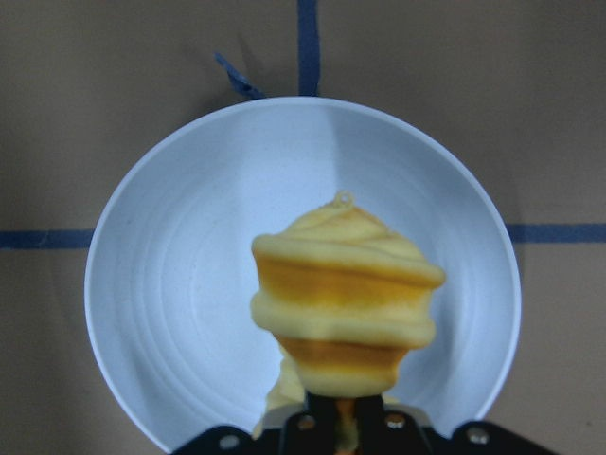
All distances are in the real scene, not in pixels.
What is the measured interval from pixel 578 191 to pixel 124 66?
222mm

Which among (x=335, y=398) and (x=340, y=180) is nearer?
(x=335, y=398)

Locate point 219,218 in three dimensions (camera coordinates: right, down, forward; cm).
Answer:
(-4.3, -0.4, 21.9)

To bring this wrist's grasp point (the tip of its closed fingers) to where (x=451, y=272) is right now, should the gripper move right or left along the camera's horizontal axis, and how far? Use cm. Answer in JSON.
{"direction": "right", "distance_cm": 6.1}

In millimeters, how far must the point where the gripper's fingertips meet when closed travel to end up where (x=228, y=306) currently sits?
90

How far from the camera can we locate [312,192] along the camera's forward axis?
21.5 centimetres

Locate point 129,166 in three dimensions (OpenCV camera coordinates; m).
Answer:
(-0.087, -0.030, 0.217)

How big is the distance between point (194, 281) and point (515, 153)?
17.0 cm

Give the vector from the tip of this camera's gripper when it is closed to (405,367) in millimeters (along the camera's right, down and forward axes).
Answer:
(43, 18, 78)

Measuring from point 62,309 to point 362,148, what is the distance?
0.18 meters

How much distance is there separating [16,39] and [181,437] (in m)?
0.21

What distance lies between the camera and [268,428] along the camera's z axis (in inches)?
4.71

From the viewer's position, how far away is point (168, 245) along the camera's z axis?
0.22m

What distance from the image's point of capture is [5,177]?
0.724 ft

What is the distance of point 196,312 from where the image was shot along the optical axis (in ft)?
0.76

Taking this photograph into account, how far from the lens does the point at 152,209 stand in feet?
0.68

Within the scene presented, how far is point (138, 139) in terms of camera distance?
8.40 inches

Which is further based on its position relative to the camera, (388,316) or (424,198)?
(424,198)

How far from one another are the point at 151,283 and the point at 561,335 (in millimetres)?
214

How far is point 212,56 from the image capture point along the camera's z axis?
202 millimetres

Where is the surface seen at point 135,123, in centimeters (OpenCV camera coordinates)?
(-8.1, -5.0, 21.1)

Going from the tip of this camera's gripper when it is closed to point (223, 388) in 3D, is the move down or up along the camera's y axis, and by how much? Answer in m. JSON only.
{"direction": "down", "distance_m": 0.030}

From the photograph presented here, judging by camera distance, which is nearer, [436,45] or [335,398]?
[335,398]

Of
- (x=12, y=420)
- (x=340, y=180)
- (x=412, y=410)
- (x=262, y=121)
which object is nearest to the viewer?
(x=412, y=410)

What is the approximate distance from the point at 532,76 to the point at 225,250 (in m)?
0.17

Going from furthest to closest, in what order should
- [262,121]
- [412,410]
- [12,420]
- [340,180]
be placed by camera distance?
[12,420], [340,180], [262,121], [412,410]

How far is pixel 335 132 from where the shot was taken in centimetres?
19.3
